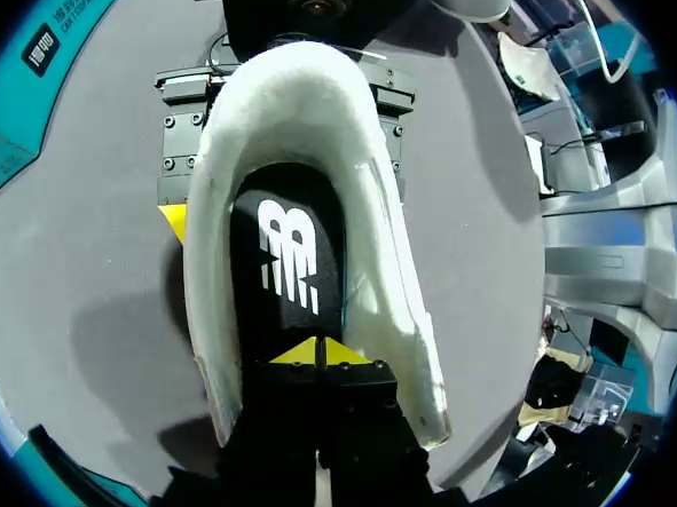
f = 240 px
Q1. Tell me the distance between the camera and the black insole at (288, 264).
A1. It's 4.7 inches away.

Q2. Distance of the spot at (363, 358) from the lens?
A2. Depth: 3.8 inches.

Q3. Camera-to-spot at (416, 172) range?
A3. The camera is 7.5 inches from the spot at (416, 172).

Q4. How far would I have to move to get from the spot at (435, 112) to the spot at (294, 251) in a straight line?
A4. It comes to 7.8 inches.

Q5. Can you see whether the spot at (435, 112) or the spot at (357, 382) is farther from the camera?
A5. The spot at (435, 112) is the more distant one.

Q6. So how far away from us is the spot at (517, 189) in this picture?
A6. It's roughly 9.4 inches from the lens.

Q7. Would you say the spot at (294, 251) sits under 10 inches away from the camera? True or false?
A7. true

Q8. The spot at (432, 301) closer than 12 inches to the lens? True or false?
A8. true

